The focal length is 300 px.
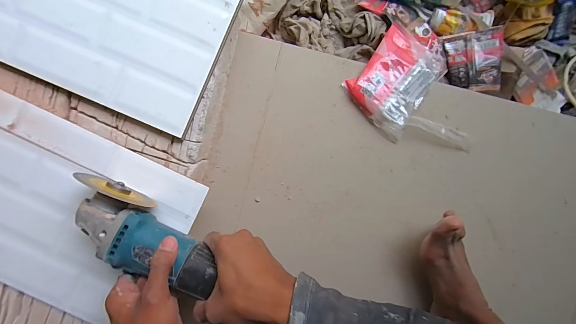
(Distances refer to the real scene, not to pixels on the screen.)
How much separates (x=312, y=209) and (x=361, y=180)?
0.317 ft

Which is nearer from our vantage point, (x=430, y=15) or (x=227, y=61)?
(x=227, y=61)

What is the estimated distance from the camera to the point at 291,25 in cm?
54.0

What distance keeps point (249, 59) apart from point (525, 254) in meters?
0.571

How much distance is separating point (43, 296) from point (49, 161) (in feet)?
0.643

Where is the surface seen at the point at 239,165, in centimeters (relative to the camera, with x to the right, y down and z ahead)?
(-8.3, 0.7, 50.5)

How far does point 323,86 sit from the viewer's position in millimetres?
505

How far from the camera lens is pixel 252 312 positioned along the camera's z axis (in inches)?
11.78

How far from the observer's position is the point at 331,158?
20.12 inches

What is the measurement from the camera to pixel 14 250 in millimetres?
423

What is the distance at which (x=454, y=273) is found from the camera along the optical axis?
0.423 m

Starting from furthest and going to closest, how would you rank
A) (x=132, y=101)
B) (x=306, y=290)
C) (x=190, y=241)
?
(x=132, y=101) → (x=190, y=241) → (x=306, y=290)

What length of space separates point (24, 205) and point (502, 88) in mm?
807

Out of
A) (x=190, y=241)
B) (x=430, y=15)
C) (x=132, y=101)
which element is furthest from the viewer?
(x=430, y=15)

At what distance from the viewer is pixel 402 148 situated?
0.506 m

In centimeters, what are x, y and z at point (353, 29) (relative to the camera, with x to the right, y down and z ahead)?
(11.3, -22.9, 51.4)

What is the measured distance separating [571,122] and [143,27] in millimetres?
684

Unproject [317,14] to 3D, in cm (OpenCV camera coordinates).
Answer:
(5.4, -26.8, 53.9)

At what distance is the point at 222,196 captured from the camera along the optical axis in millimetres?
505

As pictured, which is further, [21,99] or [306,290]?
[21,99]

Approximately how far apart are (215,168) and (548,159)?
560mm

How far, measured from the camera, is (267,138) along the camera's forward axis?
19.83 inches
